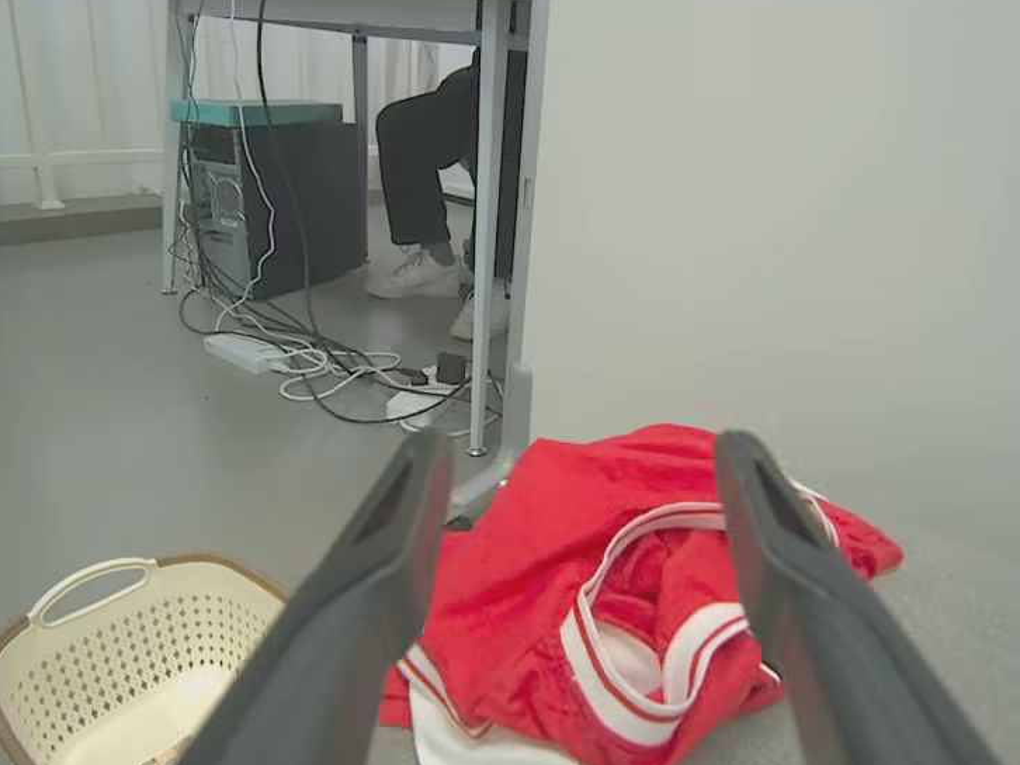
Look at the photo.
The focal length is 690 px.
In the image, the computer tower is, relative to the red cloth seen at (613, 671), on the left.
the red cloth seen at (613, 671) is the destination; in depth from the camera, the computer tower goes closer
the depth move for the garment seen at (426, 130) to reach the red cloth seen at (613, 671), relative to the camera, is closer
